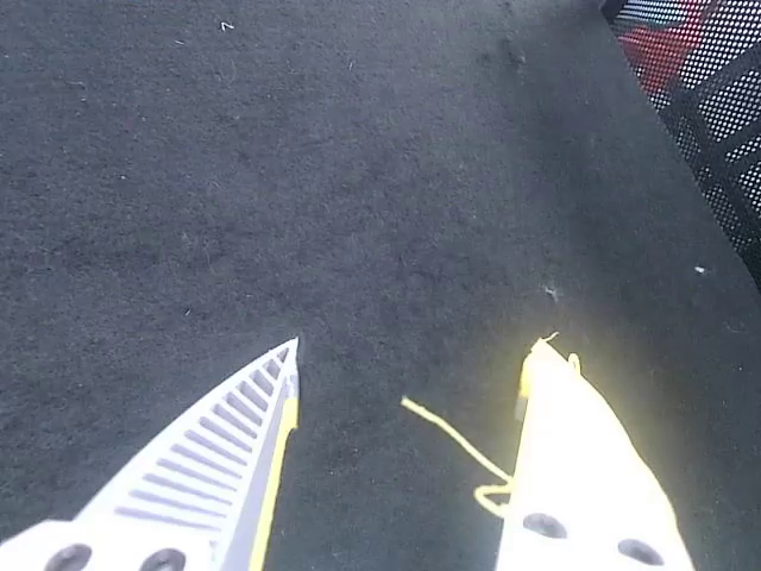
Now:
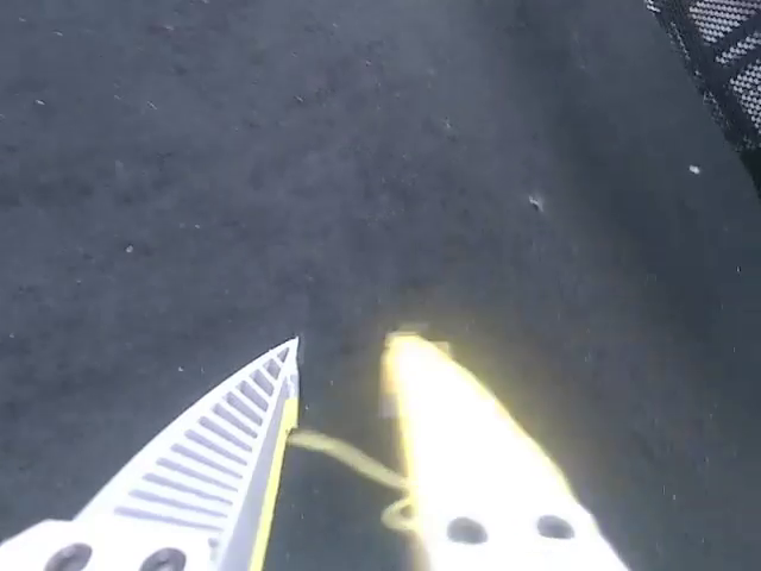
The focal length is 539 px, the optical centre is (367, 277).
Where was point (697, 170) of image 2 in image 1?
[702, 271]
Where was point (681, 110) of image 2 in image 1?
[688, 209]
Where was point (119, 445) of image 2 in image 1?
hidden
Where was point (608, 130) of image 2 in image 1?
[619, 226]
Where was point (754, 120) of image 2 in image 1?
[754, 216]
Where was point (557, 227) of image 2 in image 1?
[569, 316]
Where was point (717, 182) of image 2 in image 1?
[721, 280]
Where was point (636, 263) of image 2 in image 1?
[643, 355]
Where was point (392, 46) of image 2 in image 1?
[424, 141]
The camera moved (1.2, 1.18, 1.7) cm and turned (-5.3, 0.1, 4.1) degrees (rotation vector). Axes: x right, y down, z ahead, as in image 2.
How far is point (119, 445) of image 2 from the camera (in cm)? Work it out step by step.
In image 1: hidden, so can't triangulate
Depth by eye ≈ 17.4 cm
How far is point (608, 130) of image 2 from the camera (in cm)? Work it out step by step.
In image 1: (619, 226)
Lens distortion: small
Without the rotation = (619, 226) rotated by (5.3, -0.1, -4.1) degrees = (615, 157)
Parallax in y = 157 − 130 = 27 px
Pixels from centre = 157 − 277 = -120 px
Depth = (focal length × move down − pixels from centre × move ahead) / parallax = (539 × 1.18 − (-120) × 1.7) / 27 = (636.02 − (-204)) / 27 = 840.02 / 27 = 31.1 cm
